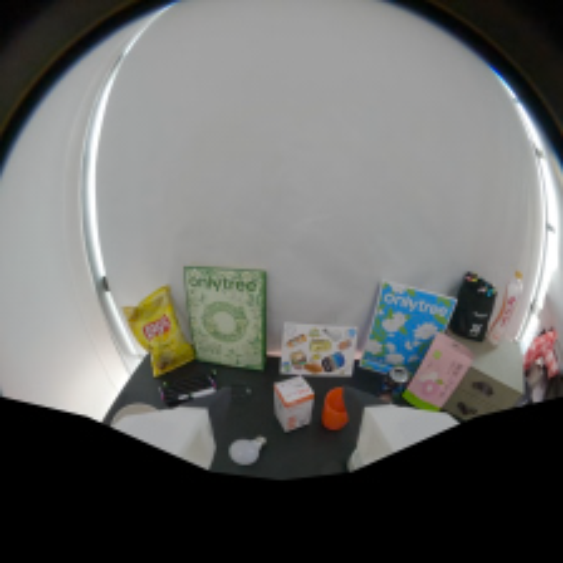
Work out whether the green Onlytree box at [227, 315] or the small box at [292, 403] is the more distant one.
the green Onlytree box

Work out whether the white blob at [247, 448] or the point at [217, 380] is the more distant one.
the point at [217, 380]

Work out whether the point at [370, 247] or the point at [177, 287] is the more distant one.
the point at [177, 287]

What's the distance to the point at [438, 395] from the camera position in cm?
40.2 cm

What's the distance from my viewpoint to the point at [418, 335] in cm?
47.4 cm

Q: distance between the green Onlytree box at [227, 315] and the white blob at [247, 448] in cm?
32.2 cm

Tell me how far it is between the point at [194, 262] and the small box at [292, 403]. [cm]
39.4 cm

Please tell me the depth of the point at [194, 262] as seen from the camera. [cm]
51.7 cm

